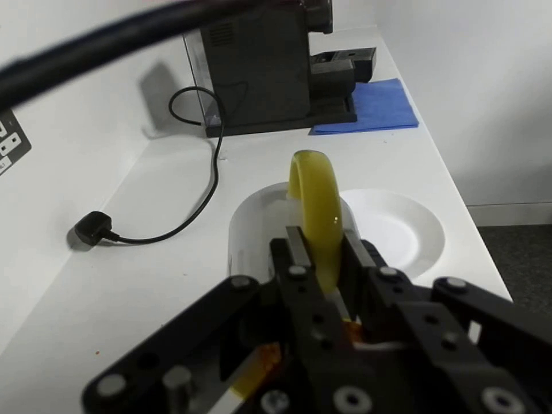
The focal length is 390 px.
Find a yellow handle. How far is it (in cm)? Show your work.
Pixel: (313, 183)
Edge pixels: (301, 150), (338, 277)
Size in pixels = √((338 - 301)² + (277 - 150)²) = 132 px
Real size ≈ 5.6 cm
Depth = focal length × real size / size in pixels = 390 × 5.6 / 132 = 16.5 cm
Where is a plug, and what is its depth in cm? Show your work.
Pixel: (93, 227)
Edge pixels: (79, 239), (108, 216)
Size in pixels = √((108 - 79)² + (239 - 216)²) = 37 px
Real size ≈ 5.3 cm
Depth = focal length × real size / size in pixels = 390 × 5.3 / 37 = 55.9 cm
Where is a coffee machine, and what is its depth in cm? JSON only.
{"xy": [282, 88], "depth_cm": 77.1}
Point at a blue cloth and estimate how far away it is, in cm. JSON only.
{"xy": [384, 111], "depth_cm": 79.8}
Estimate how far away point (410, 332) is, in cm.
9.3
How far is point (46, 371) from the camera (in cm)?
44.1
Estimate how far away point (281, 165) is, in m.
0.71
